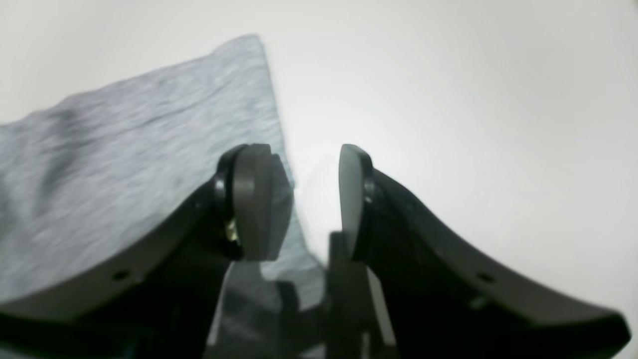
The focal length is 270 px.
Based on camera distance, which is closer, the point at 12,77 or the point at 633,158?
the point at 633,158

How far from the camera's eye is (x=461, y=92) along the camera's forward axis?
0.405 ft

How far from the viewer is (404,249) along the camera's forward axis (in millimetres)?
68

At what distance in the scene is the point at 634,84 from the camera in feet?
0.381

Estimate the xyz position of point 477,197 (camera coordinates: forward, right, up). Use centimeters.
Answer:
(11.6, 6.7, -0.7)

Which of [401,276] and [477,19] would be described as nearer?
[401,276]

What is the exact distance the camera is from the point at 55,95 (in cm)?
14.8

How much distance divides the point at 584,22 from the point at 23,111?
0.290 m

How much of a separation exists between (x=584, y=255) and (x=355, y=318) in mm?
96

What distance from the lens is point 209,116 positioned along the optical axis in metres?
0.135

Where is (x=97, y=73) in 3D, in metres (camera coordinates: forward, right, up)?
(0.146, -0.120, 0.058)

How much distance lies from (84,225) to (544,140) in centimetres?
21.9

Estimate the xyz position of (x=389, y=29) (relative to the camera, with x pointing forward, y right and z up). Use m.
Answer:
(0.132, 0.034, 0.073)

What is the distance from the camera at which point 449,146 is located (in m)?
0.121

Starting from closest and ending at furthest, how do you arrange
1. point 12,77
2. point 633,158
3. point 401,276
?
point 401,276 → point 633,158 → point 12,77

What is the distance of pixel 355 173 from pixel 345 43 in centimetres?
7.7

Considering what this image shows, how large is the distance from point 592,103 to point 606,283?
7.5 cm

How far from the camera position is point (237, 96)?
0.443ft

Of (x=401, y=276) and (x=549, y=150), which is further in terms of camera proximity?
(x=549, y=150)

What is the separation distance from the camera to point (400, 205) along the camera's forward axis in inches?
2.92

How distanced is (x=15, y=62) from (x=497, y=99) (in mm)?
261

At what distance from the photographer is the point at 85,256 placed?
5.23 inches

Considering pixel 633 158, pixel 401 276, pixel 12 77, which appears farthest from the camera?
pixel 12 77
